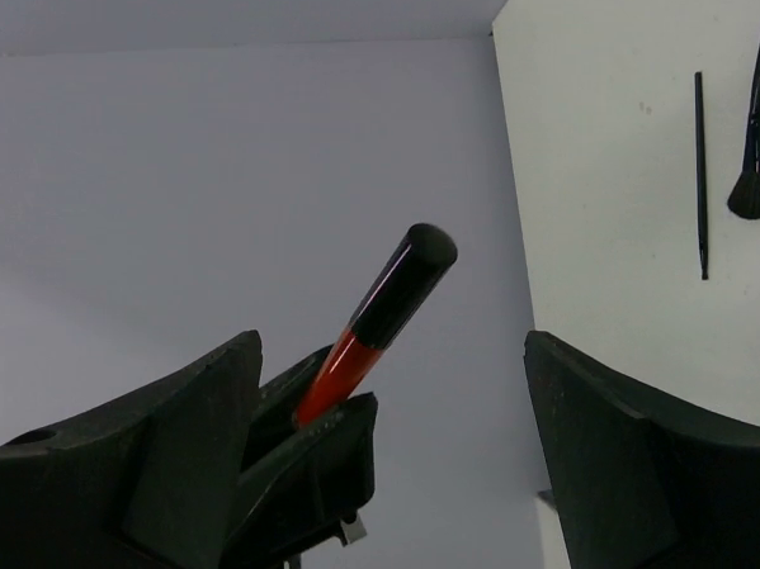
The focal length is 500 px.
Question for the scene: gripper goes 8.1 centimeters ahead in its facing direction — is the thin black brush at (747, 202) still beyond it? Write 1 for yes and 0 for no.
1

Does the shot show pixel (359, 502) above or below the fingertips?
below

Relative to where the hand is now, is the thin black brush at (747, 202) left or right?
right

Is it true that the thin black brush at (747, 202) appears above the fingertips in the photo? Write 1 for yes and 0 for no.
1

